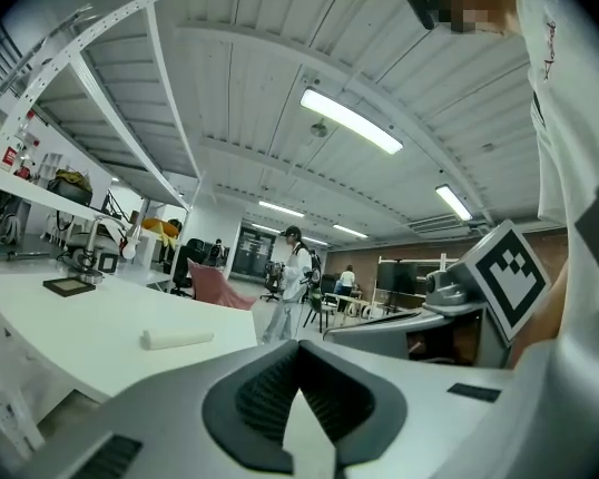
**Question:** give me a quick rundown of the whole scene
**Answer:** It's a wide-angle view of an indoor workspace with a white ribbed ceiling, with dark gripper jaws at the bottom. A white table with a pale cylindrical object on it is on the left, and a person in a light shirt is close on the right near a black-and-white square marker. Further back there are chairs and other people, one of them standing in a dark cap.

**Question:** Point column 353, row 194 — depth (meters)? Leave out the unit.
**Answer:** 3.23

**Question:** what is distance of point column 266, row 204 to the camera
Use meters. Leave out the unit.
**Answer:** 3.97

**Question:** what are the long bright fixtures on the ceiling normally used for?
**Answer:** They're used to light up the room.

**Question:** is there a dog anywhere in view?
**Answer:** No, no dog visible.

**Question:** Depth of the roll seen at column 177, row 338 from the viewer (meters)? Leave out the unit.
**Answer:** 0.28

**Question:** I'd like the distance from the camera to point column 185, row 276. Use meters. Leave out the unit.
**Answer:** 2.36

